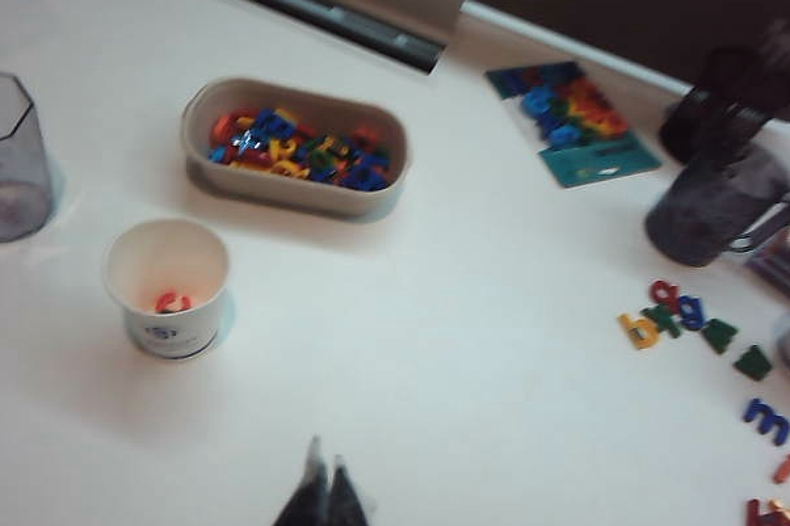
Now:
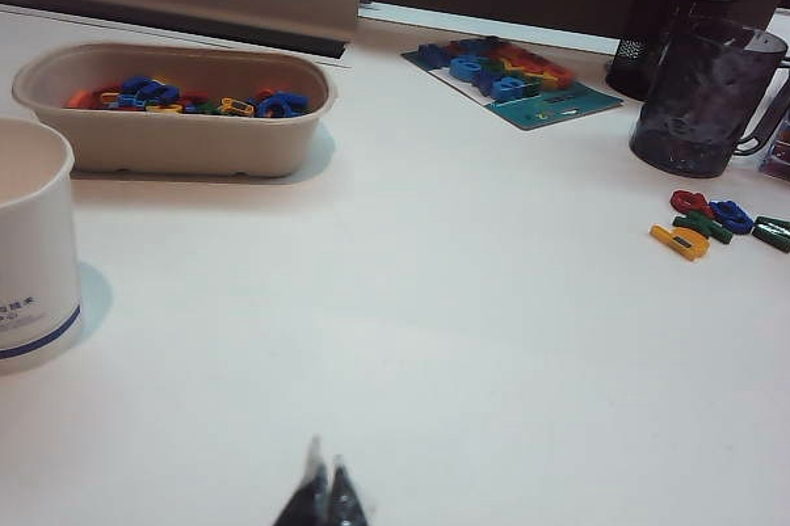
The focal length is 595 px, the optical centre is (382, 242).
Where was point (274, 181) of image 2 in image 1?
[353, 220]
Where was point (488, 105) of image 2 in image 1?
[542, 152]
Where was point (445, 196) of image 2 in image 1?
[475, 254]
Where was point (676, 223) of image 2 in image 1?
[642, 314]
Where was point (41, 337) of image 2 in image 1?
[196, 350]
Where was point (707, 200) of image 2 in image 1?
[679, 293]
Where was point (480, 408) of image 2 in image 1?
[446, 442]
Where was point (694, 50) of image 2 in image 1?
[708, 180]
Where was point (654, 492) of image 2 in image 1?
[531, 520]
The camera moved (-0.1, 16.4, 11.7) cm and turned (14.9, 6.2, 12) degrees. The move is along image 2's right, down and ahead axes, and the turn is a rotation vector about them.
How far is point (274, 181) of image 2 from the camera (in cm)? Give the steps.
Same point in image 1: (353, 220)
Lens distortion: small
With the camera's turn undone = (353, 220) rotated by (-14.9, -6.2, -12) degrees = (299, 390)
Disparity in y = 390 - 181 = 209 px
Pixels from centre = 390 - 242 = 148 px
Depth = (focal length · move down - pixels from centre · move ahead) / disparity = (595 · 16.4 - 148 · 11.7) / 209 = (9758 - 1731.6) / 209 = 8026.4 / 209 = 38.4 cm
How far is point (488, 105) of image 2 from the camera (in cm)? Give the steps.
Same point in image 1: (542, 152)
Lens distortion: small
With the camera's turn undone = (542, 152) rotated by (-14.9, -6.2, -12) degrees = (468, 283)
Disparity in y = 283 - 105 = 178 px
Pixels from centre = 283 - 242 = 41 px
Depth = (focal length · move down - pixels from centre · move ahead) / disparity = (595 · 16.4 - 41 · 11.7) / 178 = (9758 - 479.7) / 178 = 9278.3 / 178 = 52.1 cm
